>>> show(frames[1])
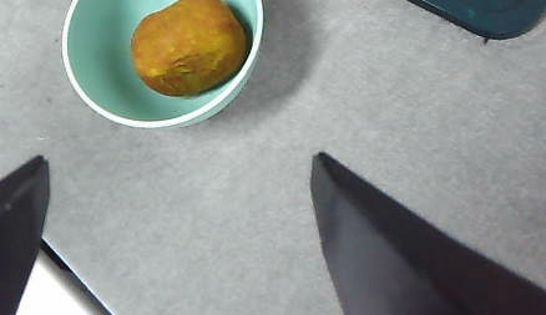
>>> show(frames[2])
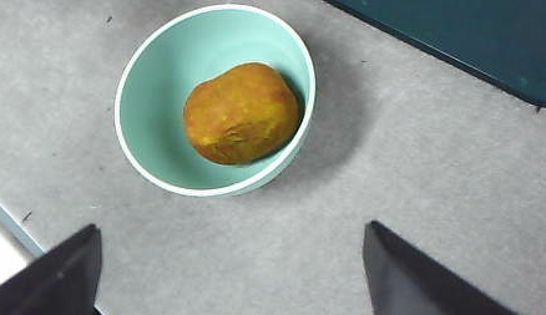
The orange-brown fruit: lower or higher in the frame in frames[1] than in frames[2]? higher
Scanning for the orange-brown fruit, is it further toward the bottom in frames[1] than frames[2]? no
